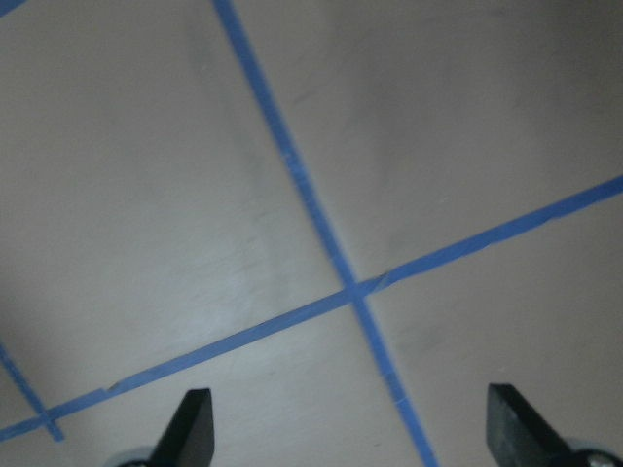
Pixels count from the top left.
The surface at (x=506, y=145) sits 26 centimetres from the camera.
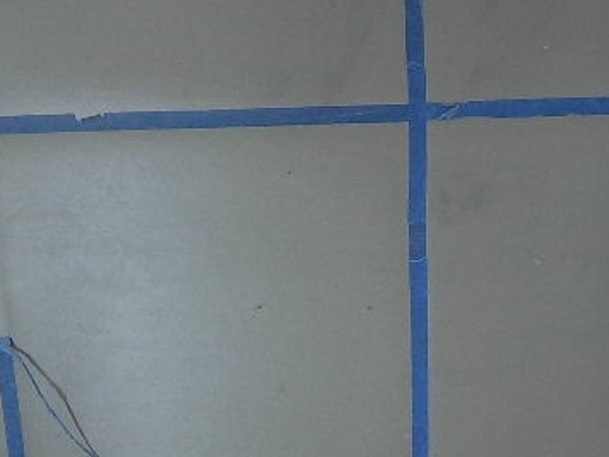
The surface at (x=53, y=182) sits 46 centimetres from the camera.
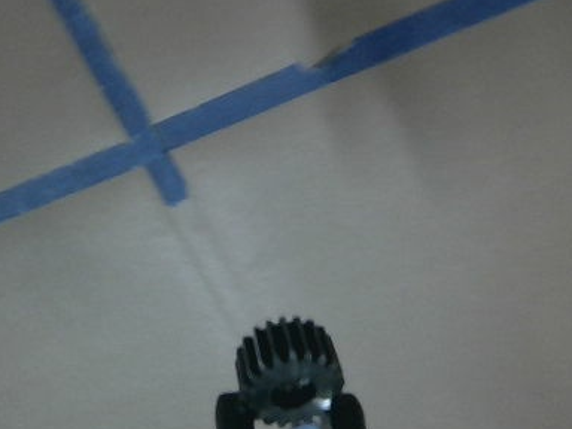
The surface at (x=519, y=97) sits 21 centimetres from the camera.
